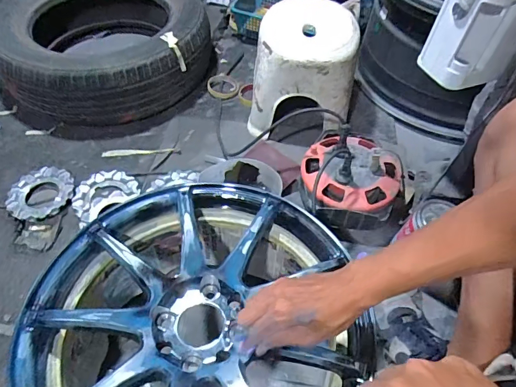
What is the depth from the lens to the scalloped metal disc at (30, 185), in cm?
85.9
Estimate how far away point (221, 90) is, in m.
1.099
